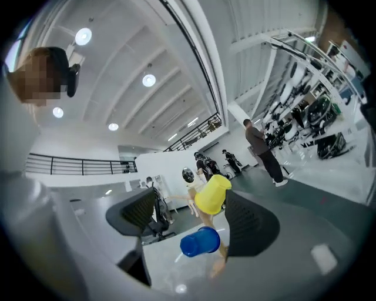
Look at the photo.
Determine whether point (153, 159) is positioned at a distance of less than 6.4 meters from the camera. yes
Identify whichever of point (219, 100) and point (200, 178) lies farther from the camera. point (200, 178)
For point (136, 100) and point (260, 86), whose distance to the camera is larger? point (136, 100)
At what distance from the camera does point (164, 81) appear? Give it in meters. 4.28 meters
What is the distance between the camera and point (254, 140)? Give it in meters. 1.59 meters
